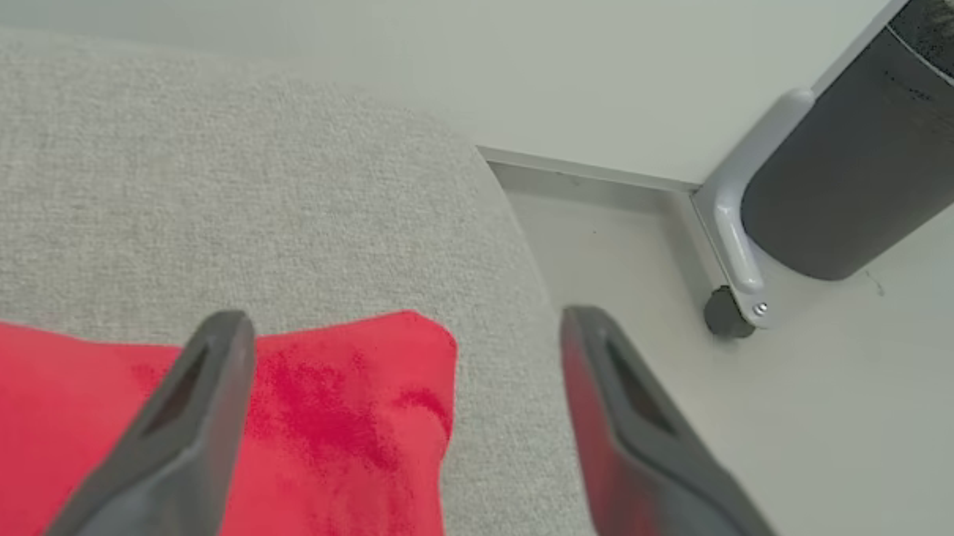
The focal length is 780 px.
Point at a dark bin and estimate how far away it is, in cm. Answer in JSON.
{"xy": [940, 103], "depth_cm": 78.7}
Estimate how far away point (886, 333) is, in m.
1.008
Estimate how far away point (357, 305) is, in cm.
32.6
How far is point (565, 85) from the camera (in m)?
0.855
